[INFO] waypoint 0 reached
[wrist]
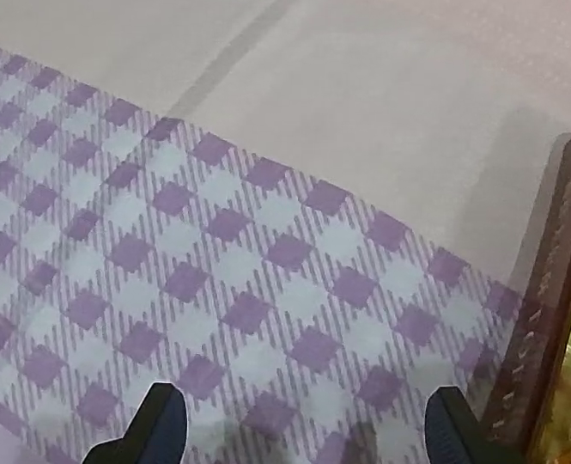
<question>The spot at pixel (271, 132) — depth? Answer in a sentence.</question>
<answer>The z-distance from the camera to the spot at pixel (271, 132) is 213mm.</answer>
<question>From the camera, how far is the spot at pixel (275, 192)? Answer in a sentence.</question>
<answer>Looking through the camera, the spot at pixel (275, 192) is about 199mm away.</answer>
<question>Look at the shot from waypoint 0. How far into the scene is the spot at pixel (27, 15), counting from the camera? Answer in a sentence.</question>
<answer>The range from the camera to the spot at pixel (27, 15) is 256mm.</answer>
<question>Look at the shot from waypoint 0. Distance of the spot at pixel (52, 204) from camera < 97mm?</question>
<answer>No.</answer>
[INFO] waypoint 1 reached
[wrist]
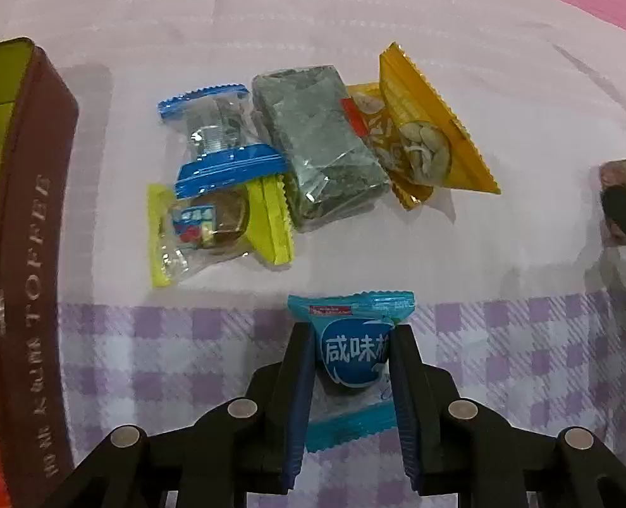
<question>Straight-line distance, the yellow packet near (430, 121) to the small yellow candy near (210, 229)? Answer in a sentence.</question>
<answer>The segment joining the yellow packet near (430, 121) and the small yellow candy near (210, 229) has a length of 89mm.</answer>
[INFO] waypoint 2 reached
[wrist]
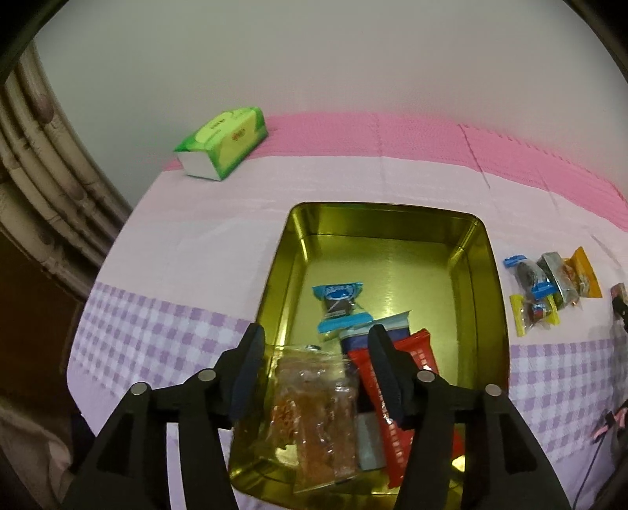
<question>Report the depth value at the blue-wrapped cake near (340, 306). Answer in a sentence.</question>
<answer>The blue-wrapped cake near (340, 306) appears at a camera distance of 179mm.</answer>
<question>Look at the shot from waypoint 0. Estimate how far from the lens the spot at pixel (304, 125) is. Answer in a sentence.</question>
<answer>Measured from the camera, the spot at pixel (304, 125) is 216mm away.</answer>
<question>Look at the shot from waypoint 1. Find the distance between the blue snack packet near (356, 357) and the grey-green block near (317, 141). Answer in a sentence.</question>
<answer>The distance separating the blue snack packet near (356, 357) and the grey-green block near (317, 141) is roughly 79mm.</answer>
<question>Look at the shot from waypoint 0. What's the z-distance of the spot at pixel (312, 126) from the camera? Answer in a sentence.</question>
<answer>The camera sees the spot at pixel (312, 126) at a depth of 216mm.</answer>
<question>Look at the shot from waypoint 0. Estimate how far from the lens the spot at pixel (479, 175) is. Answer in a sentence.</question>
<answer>In camera coordinates, the spot at pixel (479, 175) has a depth of 208mm.</answer>
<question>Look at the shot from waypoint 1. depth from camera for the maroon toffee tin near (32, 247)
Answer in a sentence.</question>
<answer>Measured from the camera, the maroon toffee tin near (32, 247) is 123mm away.</answer>
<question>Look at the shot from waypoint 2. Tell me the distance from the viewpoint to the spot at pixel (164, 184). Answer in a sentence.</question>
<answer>The distance between the lens and the spot at pixel (164, 184) is 359mm.</answer>
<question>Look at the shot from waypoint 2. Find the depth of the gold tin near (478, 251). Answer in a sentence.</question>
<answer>Seen from the camera, the gold tin near (478, 251) lies at a depth of 179mm.</answer>
